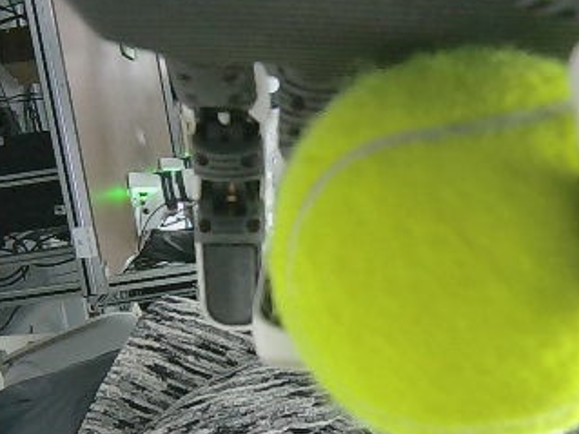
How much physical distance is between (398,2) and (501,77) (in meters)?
0.021

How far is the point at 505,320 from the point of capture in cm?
12.9

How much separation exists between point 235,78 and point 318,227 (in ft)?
0.111

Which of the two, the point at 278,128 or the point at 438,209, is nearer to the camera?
the point at 438,209

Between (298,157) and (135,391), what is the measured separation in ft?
3.756

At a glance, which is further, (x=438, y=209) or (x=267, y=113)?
(x=267, y=113)

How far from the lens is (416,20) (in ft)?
0.356

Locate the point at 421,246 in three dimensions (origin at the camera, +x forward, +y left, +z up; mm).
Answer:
(133, -21, -5)

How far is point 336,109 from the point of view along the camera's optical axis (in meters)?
0.140

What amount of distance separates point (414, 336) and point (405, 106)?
0.145ft

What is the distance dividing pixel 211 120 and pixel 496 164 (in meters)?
0.081

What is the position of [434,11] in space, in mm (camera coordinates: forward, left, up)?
(106, -18, 25)

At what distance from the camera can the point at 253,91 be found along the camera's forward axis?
0.554ft

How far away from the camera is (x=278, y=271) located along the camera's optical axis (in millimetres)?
169

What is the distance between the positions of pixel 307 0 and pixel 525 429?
91 mm

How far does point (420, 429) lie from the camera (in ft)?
0.518

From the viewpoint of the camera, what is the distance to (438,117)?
12.0cm

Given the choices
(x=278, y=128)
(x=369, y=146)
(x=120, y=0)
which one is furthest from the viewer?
(x=278, y=128)

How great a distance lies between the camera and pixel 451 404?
0.497 feet

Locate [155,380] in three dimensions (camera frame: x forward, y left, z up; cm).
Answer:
(124.2, 19.9, -24.3)

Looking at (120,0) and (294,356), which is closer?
(120,0)

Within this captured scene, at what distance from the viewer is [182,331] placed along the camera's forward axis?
125.6 cm

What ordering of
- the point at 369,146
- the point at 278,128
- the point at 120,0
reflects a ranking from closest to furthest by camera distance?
the point at 120,0, the point at 369,146, the point at 278,128
